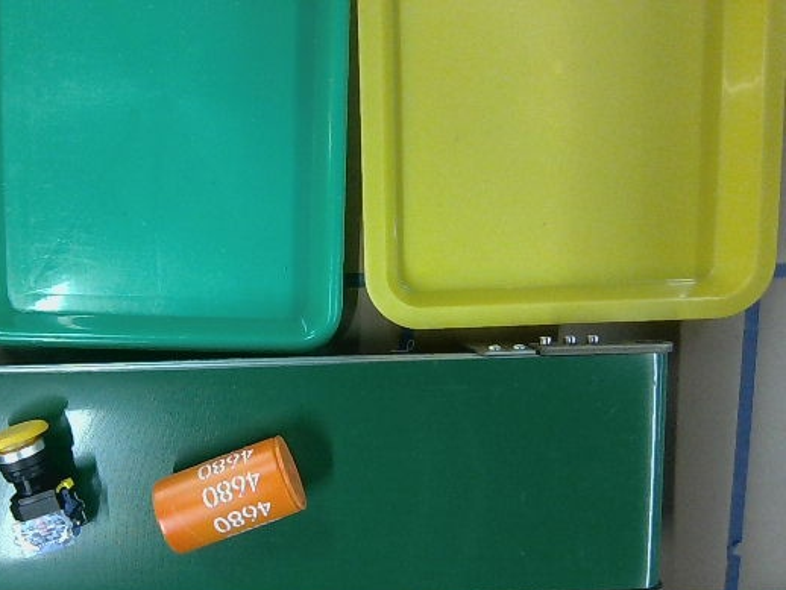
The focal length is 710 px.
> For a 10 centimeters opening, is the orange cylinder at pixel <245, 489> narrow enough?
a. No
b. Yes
b
